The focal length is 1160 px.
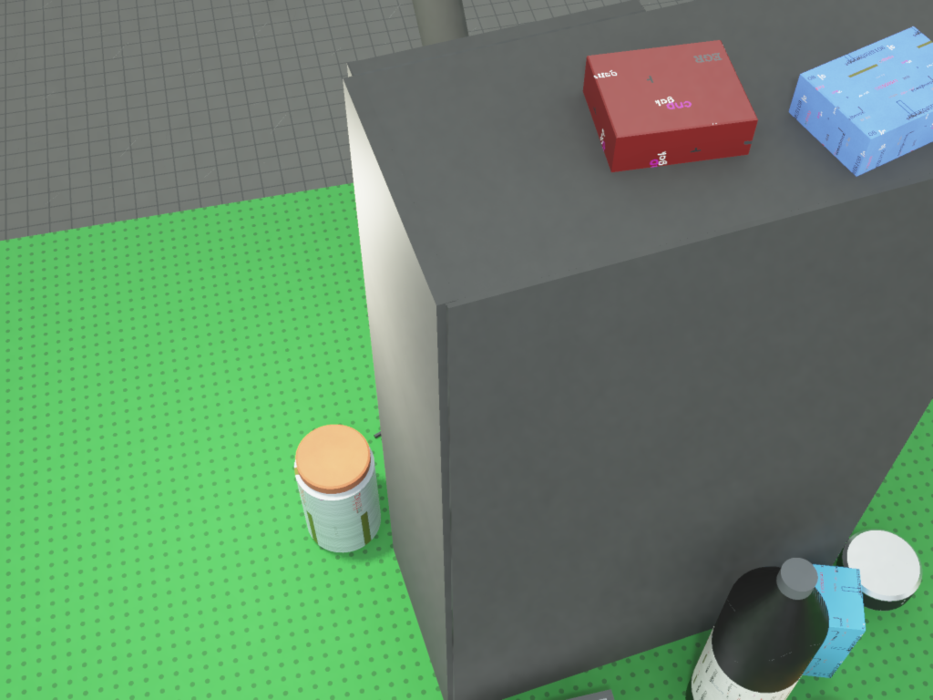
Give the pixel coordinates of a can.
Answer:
(883, 568)

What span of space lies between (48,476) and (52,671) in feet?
0.783

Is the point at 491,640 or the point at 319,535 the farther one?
the point at 319,535

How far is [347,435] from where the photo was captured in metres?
1.213

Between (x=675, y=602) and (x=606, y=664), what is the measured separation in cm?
13.0

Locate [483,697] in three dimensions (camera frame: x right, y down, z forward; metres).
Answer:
(0.017, 0.351, 1.175)

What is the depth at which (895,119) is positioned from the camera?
677mm

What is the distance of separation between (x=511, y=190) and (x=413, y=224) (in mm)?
64

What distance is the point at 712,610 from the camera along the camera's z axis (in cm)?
119.6

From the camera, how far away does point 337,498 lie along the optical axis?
1.191 meters

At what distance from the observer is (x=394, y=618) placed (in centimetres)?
125.1

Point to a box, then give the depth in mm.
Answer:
(871,101), 686 mm

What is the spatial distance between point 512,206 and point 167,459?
2.661 ft

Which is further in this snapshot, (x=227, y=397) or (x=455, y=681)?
(x=227, y=397)

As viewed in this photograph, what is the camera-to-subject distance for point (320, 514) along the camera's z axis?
1.223 meters

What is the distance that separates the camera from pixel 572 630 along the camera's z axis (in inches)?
43.51

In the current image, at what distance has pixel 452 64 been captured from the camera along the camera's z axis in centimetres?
75.2

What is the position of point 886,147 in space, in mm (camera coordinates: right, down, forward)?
(248, -120, 686)

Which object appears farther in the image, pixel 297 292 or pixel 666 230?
pixel 297 292
